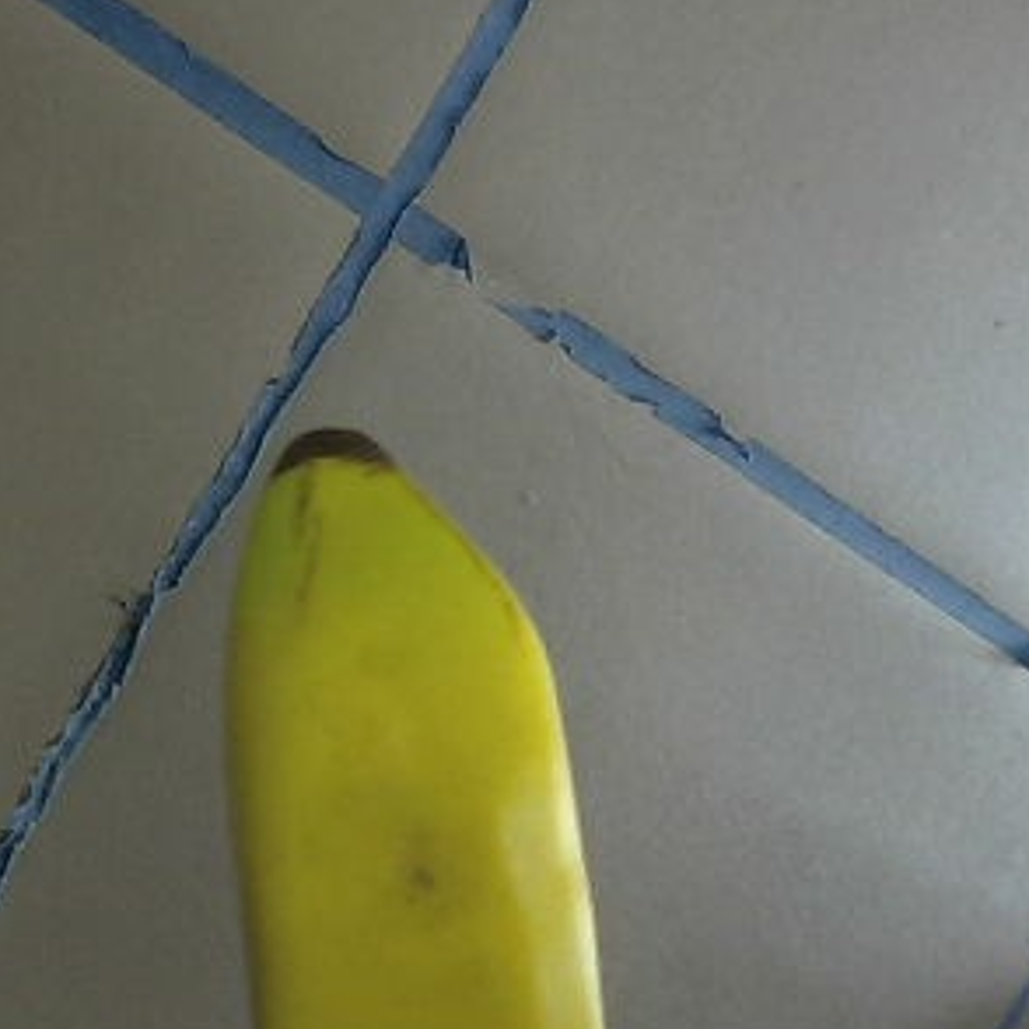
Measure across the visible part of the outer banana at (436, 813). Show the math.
Real span ≈ 3.2 cm
Opposite edges: (235, 834), (573, 799)
Apparent span = √((573 − 235)² + (834 − 799)²) = 340 px
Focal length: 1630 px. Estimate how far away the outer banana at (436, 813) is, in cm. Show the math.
Distance from the camera = focal length × real span ÷ apparent span = 1630 × 3.2 ÷ 340 = 15.3 cm
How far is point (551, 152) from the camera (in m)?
0.40
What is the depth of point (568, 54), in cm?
39.5
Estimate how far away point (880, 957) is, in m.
0.54
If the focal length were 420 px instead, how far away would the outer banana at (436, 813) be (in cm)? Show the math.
Distance from the camera = focal length × real span ÷ apparent span = 420 × 3.2 ÷ 340 = 4.0 cm
